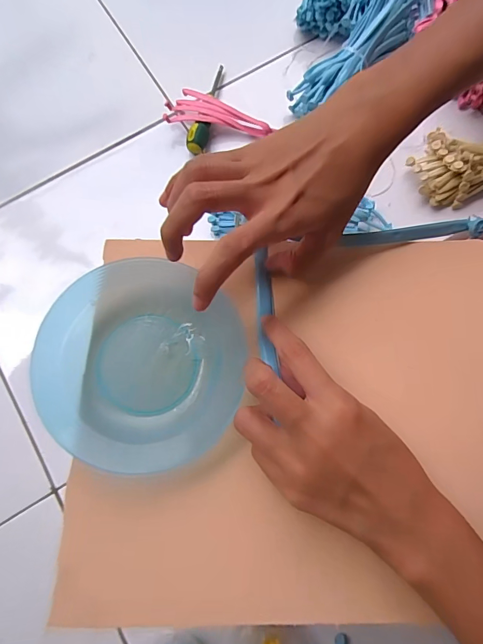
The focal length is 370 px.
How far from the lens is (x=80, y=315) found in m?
0.24

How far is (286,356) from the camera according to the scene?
0.22 meters

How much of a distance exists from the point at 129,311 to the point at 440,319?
212mm

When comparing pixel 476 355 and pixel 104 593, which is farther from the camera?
pixel 476 355

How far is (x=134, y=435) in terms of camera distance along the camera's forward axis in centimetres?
23.0

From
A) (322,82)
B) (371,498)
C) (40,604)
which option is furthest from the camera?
(40,604)

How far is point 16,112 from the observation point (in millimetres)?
1199

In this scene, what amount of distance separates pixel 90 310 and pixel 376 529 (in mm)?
211

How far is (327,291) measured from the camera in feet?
0.87

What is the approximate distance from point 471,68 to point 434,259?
113mm

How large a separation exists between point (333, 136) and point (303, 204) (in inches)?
1.64

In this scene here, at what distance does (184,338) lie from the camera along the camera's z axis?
25.5 cm

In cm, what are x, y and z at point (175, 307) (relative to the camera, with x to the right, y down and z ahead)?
(-4.5, -1.0, 25.5)

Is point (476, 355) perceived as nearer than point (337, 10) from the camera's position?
Yes

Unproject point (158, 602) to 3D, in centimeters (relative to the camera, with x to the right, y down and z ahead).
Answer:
(-5.0, 16.7, 22.3)

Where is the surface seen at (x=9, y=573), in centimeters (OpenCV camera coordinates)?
(-45.4, 49.3, 73.1)

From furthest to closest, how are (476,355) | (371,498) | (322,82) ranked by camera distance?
(322,82)
(476,355)
(371,498)

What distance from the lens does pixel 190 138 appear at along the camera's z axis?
0.54 meters

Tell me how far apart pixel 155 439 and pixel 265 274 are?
128 mm

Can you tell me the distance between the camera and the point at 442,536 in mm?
190

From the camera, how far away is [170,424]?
0.24 meters

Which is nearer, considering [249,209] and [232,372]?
[249,209]

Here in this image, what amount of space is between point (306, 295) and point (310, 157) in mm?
90
